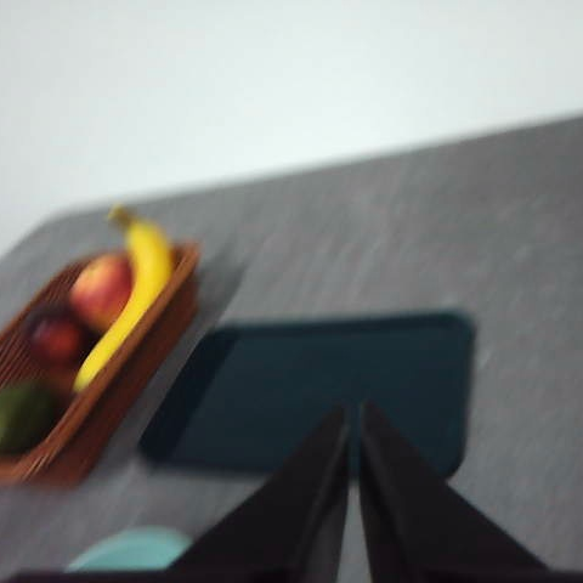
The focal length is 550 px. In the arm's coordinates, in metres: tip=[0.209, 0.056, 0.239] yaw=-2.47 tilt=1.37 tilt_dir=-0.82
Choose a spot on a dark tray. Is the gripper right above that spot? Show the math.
Dark tray: pixel (318, 388)
Where the gripper would land: below the picture
Gap right in the picture: about -0.102 m
Gap up in the picture: about 0.241 m
Picture right, in the arm's axes = (cos(yaw), sin(yaw)) = (cos(-2.47), sin(-2.47)) = (-0.783, -0.622)
Picture up, in the arm's axes = (-sin(yaw), cos(yaw)) = (0.622, -0.783)
Move = gap right * picture right + gap up * picture up = -0.102 * (-0.783, -0.622) + 0.241 * (0.622, -0.783) = (0.230, -0.125) m
Goal = tip + move = (0.209, 0.056) + (0.230, -0.125) = (0.439, -0.069) m
Length of the move = sqrt(0.230^2 + (-0.125)^2) = 0.262 m
Lined up (within 0.02 m)? 0.262 >= 0.02, so no
